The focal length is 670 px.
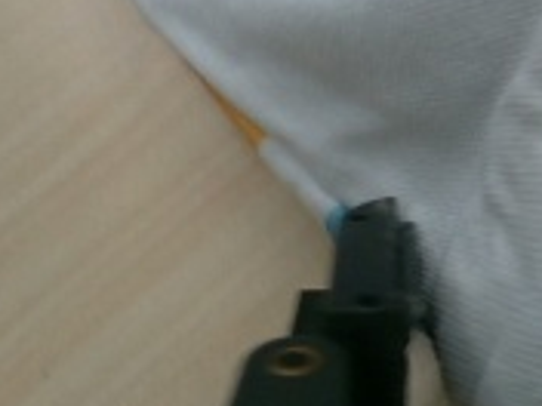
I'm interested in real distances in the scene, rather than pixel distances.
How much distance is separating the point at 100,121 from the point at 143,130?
15 millimetres

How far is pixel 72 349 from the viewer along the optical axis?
0.171 meters

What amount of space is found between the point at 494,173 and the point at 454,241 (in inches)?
0.59

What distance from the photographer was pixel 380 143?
143mm

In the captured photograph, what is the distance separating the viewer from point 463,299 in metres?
0.090

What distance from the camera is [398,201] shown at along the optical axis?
0.132 metres

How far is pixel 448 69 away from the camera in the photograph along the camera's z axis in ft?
0.389

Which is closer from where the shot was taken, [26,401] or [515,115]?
[515,115]

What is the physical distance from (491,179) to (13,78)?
0.177 metres

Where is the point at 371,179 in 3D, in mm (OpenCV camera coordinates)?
(22, -5, 145)

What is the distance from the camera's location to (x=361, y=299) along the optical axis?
0.272 feet

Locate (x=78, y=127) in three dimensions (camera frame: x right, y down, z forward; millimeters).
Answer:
(-53, -22, 205)

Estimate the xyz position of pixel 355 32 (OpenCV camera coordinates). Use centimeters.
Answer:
(1.8, -3.5, 13.7)

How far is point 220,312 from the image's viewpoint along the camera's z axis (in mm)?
161

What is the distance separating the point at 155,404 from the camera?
0.514 feet

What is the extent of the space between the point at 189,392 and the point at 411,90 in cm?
8.3

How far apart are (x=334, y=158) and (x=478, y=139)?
0.046 metres

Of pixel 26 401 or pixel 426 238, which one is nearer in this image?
pixel 426 238

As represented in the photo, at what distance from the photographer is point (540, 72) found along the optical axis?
0.088 meters

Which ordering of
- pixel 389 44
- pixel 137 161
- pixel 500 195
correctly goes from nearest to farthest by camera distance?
pixel 500 195 → pixel 389 44 → pixel 137 161

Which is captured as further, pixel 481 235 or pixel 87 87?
pixel 87 87

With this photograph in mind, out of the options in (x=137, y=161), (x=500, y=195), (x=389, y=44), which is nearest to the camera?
(x=500, y=195)

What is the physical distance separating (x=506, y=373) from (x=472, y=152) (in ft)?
0.161
